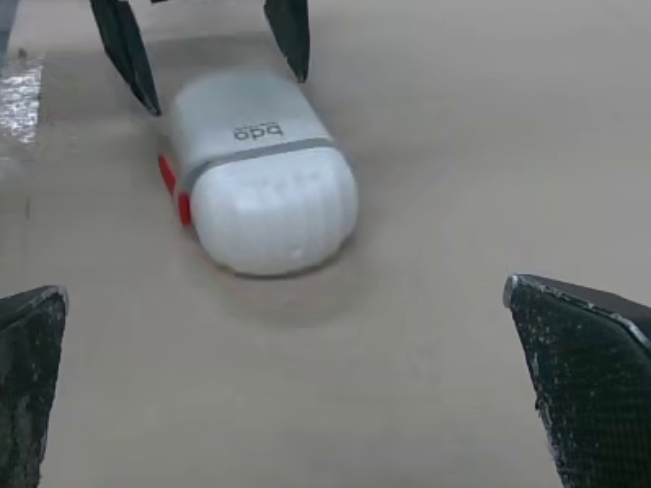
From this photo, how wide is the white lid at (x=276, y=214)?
Best guess: 6.2 cm.
